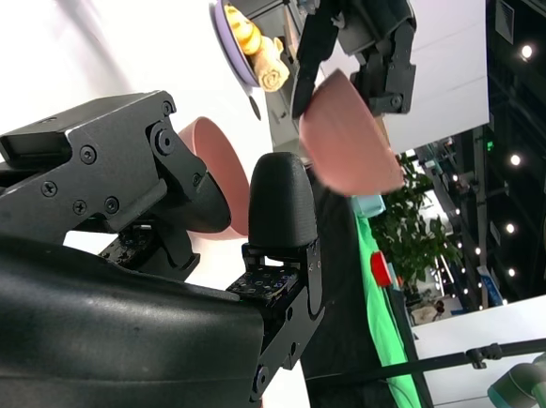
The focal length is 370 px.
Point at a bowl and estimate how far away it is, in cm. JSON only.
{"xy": [355, 163], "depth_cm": 32.0}
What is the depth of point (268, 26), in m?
1.887
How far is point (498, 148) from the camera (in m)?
4.068
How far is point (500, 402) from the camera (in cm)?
146.4
